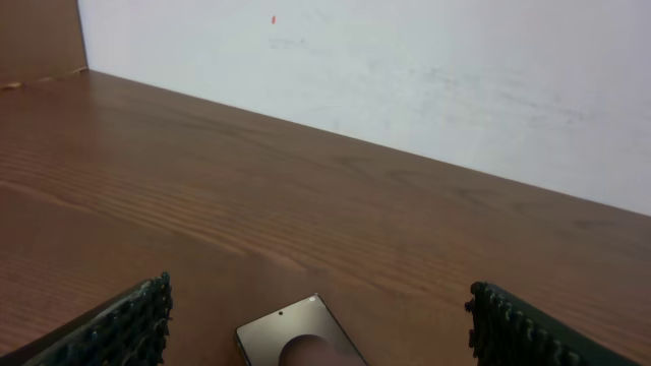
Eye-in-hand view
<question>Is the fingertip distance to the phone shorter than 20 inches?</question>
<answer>Yes.</answer>
